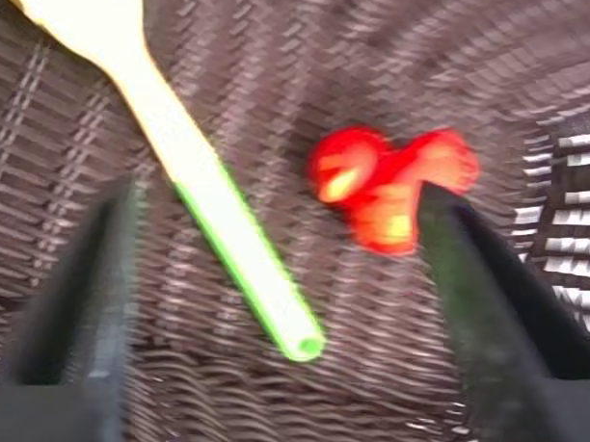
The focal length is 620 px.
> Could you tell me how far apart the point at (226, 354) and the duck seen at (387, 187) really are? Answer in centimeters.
Approximately 8.1 centimeters.
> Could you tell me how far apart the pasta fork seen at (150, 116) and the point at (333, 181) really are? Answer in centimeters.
Approximately 6.2 centimeters.
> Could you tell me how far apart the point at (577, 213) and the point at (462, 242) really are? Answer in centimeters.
Approximately 16.9 centimeters.
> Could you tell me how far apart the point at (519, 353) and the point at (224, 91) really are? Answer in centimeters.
Approximately 14.6 centimeters.
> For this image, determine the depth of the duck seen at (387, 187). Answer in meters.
That's 0.199 meters.
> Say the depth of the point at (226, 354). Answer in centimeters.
21.8 centimeters or so.
